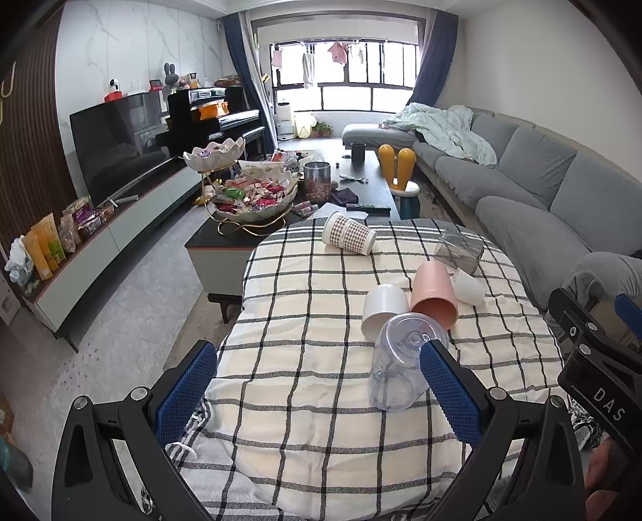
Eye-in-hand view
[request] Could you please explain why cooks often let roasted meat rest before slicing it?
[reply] Resting helps the meat hold on to its juices when it is sliced.
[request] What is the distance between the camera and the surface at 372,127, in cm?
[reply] About 231.5 centimetres
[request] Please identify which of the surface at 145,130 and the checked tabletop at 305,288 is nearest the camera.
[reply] The checked tabletop at 305,288
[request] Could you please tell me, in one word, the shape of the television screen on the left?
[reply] Rectangular
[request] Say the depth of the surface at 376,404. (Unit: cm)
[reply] About 25.5 centimetres
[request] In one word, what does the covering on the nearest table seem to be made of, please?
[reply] Fabric
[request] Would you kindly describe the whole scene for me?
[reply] This is a bright living room with a long grey sofa on the right, a television on a low cabinet on the left, and a large window with dark blue curtains at the back. In the foreground, several cups and a clear container lie on a table with a checked cloth, with black gripper parts with blue pads in front of it.
